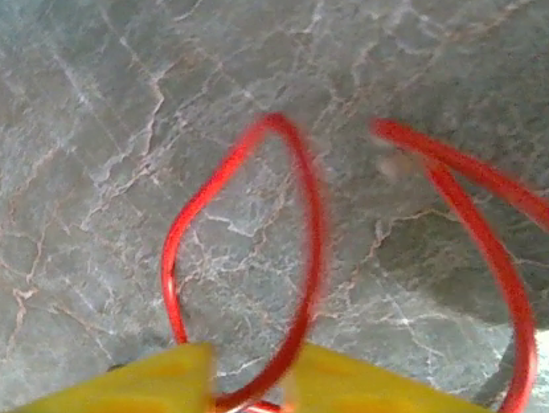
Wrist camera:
<question>For this photo, is the spot at pixel column 540, row 204 or the spot at pixel column 384, row 339 closer to the camera?</question>
<answer>That's the spot at pixel column 540, row 204.</answer>
<question>Camera-to-spot at pixel column 250, row 29 range?</question>
<answer>That's 10.0 cm.</answer>
<question>Estimate the distance between the camera and the spot at pixel column 527, row 220.</question>
<answer>The depth is 9.0 cm.</answer>
